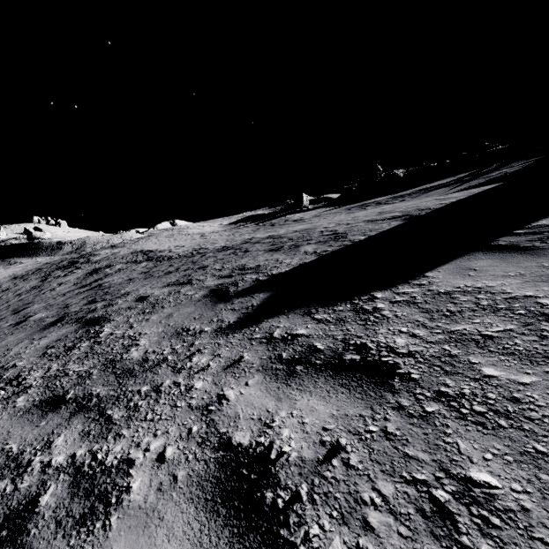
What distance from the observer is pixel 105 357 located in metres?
3.46

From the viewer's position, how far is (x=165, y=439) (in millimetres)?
1798

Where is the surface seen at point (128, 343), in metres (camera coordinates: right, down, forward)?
(-1.92, 0.91, 3.72)

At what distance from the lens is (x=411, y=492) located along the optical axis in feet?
3.77

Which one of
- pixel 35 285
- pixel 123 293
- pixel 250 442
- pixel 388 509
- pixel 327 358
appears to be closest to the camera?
pixel 388 509

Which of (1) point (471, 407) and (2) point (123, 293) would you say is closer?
(1) point (471, 407)

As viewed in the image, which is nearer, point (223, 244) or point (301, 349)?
point (301, 349)

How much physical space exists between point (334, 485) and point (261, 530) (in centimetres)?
35

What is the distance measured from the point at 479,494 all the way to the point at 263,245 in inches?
402

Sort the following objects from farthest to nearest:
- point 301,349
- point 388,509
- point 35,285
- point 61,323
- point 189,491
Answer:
point 35,285, point 61,323, point 301,349, point 189,491, point 388,509

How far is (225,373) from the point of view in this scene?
7.86 ft

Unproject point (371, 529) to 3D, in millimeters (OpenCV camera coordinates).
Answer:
(361, 952, 1063)

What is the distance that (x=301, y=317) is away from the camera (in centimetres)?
314

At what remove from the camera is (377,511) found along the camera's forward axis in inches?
43.9

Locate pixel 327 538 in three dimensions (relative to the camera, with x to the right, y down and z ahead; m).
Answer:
(0.20, 0.99, 1.07)

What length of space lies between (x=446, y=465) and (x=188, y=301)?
4515 millimetres

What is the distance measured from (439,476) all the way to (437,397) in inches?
19.0

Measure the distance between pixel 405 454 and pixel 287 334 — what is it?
5.20 feet

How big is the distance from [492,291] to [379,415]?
187cm

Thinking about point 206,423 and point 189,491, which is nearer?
point 189,491

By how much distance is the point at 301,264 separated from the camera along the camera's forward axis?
5768 millimetres

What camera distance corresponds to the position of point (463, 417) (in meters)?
1.42

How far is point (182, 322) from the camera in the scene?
4.01 meters
